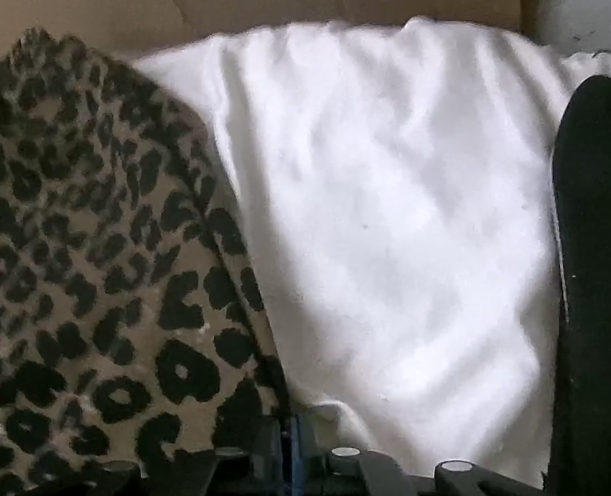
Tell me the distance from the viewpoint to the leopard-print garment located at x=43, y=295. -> about 24.0 centimeters
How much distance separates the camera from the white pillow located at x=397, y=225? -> about 19.6 centimeters
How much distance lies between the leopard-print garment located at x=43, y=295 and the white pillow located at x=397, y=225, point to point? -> about 17.8 centimeters
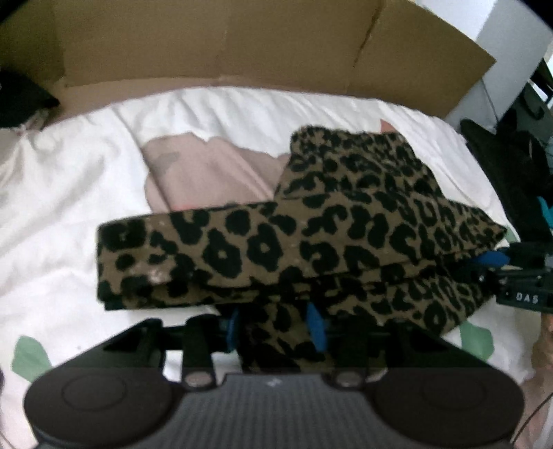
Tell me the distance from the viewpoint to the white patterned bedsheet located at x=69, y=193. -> about 16.6 centimeters
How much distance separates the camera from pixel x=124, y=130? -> about 20.6 centimeters
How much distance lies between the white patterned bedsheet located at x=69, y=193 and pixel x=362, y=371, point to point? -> about 24.2 centimeters
